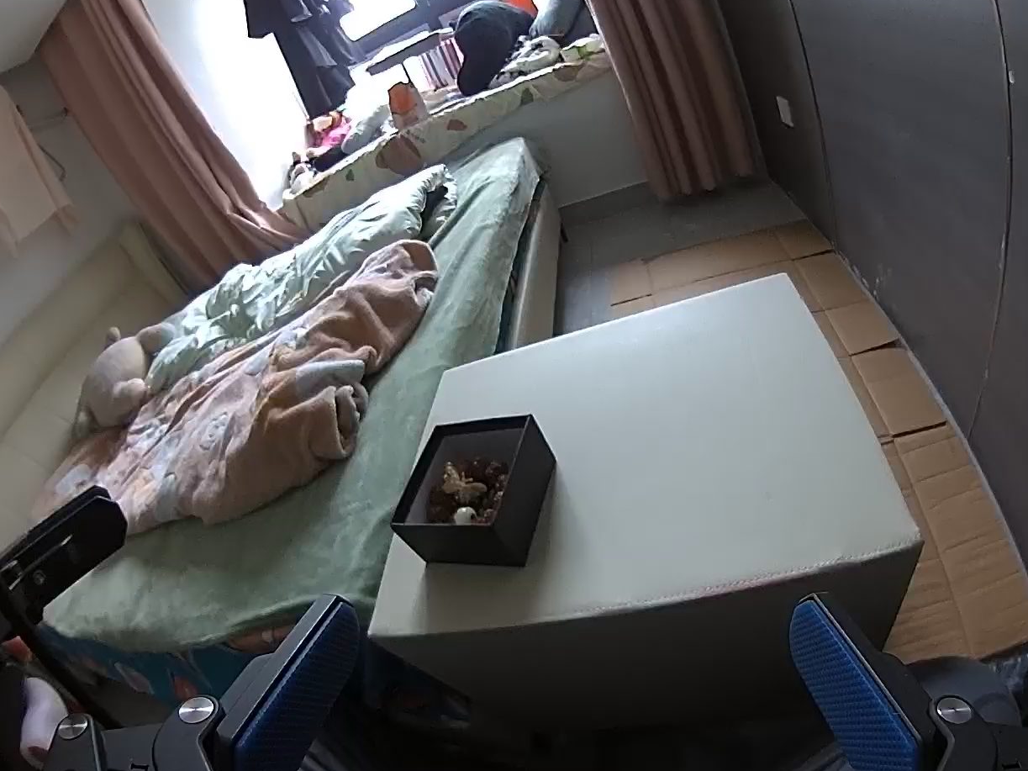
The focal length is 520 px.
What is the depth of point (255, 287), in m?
1.210
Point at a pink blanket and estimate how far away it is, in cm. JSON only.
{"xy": [254, 425], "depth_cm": 58.5}
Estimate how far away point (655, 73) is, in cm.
137.4
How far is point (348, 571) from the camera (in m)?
0.476
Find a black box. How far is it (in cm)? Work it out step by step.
Location: (529, 467)
Opposite edges: (452, 562), (496, 418)
Size in pixels = sqrt((496 - 452)^2 + (562 - 418)^2) = 151 px
Real size: about 13.4 cm
Distance = focal length * real size / size in pixels = 520 * 13.4 / 151 = 46.1 cm
